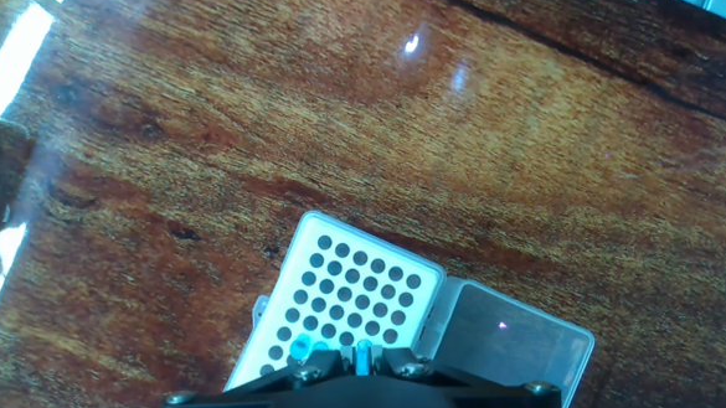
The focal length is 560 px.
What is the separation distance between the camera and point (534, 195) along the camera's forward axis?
0.363m

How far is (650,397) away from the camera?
14.01 inches

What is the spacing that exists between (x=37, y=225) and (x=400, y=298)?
23.5 cm

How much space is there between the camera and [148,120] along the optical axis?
1.192 feet

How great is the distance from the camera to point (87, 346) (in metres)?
0.353

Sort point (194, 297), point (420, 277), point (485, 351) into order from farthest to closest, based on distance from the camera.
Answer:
point (194, 297)
point (485, 351)
point (420, 277)

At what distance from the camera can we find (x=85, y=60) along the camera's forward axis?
365 mm

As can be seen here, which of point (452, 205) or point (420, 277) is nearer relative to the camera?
point (420, 277)

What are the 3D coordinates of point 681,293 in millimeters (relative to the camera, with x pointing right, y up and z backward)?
(206, -58, -360)

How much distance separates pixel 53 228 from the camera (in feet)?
1.174

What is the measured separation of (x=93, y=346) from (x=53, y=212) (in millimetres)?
88

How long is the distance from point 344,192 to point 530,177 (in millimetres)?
122

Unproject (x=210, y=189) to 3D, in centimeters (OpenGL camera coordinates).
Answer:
(-9.8, 1.0, -36.1)

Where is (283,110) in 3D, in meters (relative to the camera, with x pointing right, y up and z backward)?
(-0.052, 0.061, -0.365)

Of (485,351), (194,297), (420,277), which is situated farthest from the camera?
(194,297)

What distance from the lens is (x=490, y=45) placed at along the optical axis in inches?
14.54

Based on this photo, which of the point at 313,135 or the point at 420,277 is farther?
the point at 313,135

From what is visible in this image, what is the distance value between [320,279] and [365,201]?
78 mm

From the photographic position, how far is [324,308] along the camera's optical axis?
30.0 centimetres

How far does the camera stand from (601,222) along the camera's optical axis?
363 mm

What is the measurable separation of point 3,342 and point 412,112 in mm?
295

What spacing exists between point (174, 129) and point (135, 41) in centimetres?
6.3
